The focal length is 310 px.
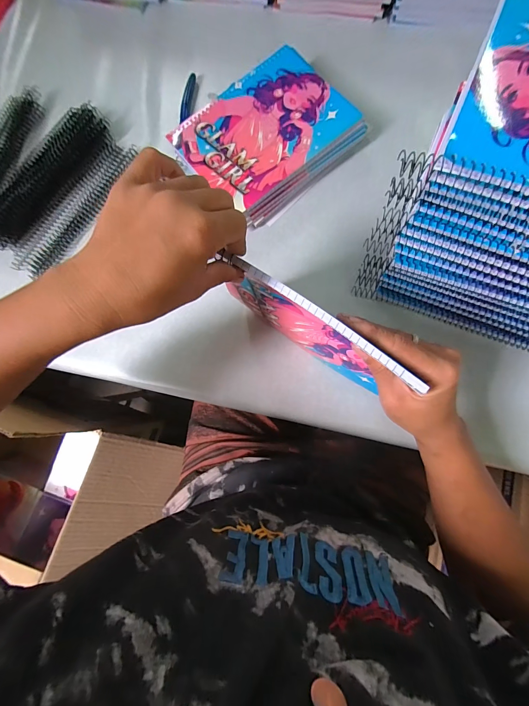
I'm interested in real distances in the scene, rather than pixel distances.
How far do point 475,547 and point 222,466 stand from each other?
30.2 centimetres

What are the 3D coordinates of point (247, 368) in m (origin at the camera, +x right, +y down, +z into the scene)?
(-0.020, 0.019, 0.375)

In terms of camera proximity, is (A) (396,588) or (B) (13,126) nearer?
(A) (396,588)

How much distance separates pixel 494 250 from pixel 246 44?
474mm

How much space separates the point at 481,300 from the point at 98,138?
0.518m

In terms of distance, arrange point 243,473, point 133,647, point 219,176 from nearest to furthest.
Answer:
point 133,647 → point 219,176 → point 243,473

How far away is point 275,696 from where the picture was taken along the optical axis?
14.6 centimetres

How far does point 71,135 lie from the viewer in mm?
426

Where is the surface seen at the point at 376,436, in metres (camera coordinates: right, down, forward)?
(0.126, 0.094, 0.351)

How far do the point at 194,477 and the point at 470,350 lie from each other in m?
0.406

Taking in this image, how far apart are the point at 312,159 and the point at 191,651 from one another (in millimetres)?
455

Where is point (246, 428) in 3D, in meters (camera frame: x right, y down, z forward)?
(-0.029, 0.122, 0.505)

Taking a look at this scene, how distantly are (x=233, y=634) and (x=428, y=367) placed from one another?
20.6 cm

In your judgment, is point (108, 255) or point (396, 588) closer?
point (108, 255)

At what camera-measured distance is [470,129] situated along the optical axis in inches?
8.15

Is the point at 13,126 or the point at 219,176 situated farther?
the point at 13,126

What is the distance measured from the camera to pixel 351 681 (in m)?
0.161

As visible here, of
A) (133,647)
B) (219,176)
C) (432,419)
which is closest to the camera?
(133,647)

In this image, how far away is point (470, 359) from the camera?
14.27 inches

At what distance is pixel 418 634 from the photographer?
19.5cm

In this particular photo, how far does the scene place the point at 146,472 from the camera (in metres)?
0.542

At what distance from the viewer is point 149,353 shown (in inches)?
15.15

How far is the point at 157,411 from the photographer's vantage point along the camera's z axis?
1.170 m
